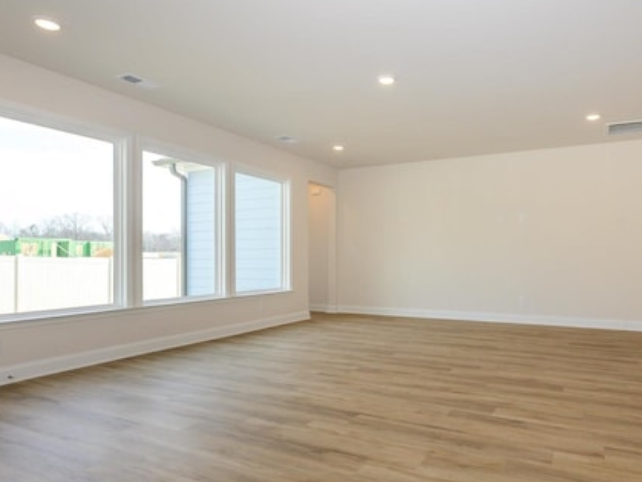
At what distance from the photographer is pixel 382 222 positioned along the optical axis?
7520 mm

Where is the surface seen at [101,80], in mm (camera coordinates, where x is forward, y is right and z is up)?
(4276, -1950, 1459)

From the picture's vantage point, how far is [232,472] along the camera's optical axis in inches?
79.2

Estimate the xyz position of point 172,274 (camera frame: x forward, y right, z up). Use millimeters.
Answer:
(5267, -1694, -413)

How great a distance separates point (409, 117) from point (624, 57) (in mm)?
2232

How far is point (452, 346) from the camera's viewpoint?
4623 millimetres

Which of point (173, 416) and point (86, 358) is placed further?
point (86, 358)

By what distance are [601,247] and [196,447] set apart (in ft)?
19.1

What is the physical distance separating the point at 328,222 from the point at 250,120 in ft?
10.5

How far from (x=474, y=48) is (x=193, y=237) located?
3.92 m

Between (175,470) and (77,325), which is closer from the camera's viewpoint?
(175,470)

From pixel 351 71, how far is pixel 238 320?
3588 millimetres

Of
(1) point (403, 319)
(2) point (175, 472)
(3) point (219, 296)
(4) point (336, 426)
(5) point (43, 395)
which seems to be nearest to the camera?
(2) point (175, 472)

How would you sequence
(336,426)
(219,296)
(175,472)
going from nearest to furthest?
(175,472)
(336,426)
(219,296)

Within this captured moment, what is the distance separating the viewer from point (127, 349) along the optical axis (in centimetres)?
456

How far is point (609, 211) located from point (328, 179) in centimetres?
459

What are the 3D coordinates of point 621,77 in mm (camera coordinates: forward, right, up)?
(3483, 2717, 1483)

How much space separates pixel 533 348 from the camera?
4.38m

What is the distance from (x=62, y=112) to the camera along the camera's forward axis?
4215 mm

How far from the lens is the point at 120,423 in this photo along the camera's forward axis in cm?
273

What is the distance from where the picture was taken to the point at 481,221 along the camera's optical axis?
21.4 feet

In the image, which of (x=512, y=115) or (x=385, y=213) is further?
(x=385, y=213)

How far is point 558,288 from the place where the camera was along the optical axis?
5870 mm
